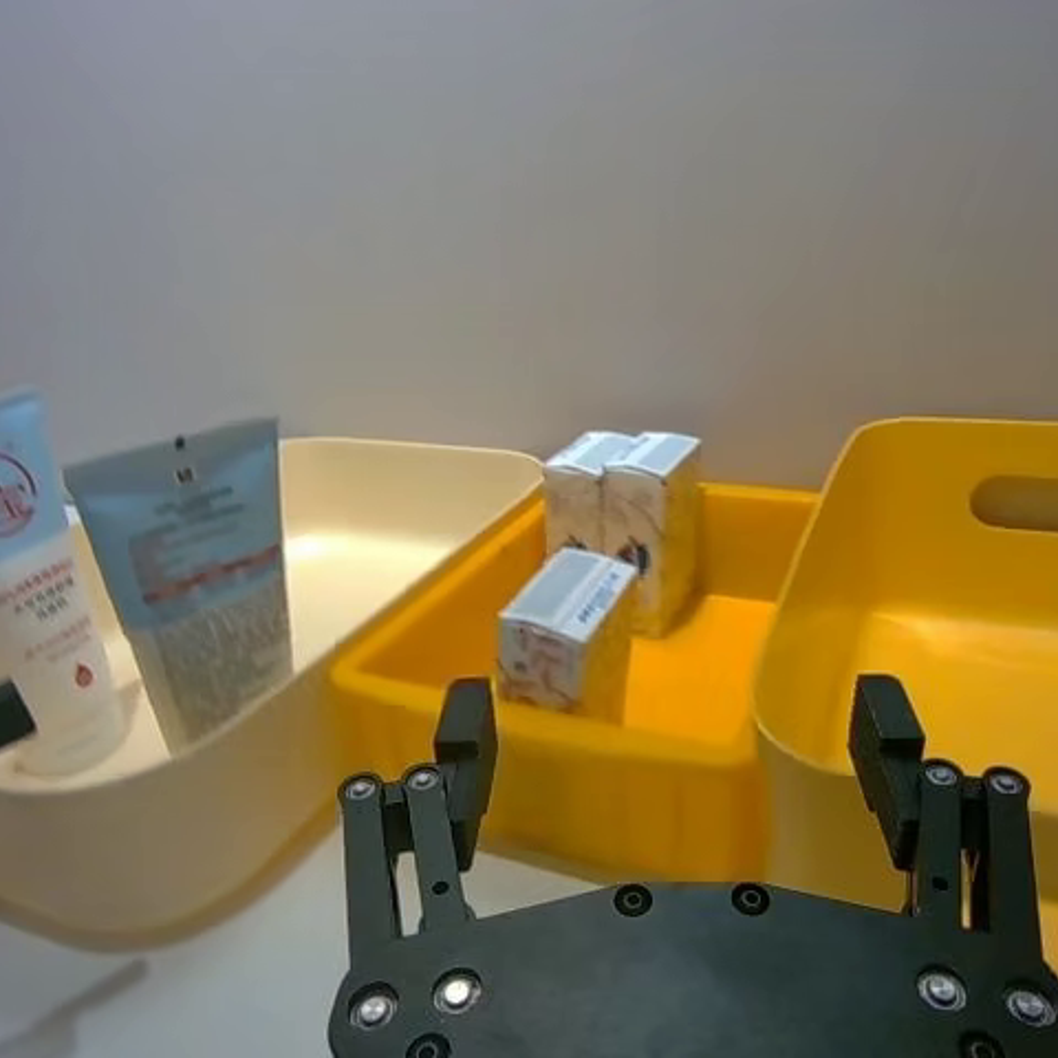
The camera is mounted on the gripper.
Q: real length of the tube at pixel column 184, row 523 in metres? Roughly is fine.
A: about 0.10 metres
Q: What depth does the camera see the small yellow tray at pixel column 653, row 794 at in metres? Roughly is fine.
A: about 0.31 metres
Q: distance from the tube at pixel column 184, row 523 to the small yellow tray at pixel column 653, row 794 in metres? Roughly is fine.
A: about 0.20 metres
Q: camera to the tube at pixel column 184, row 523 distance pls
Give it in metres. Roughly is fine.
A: about 0.31 metres
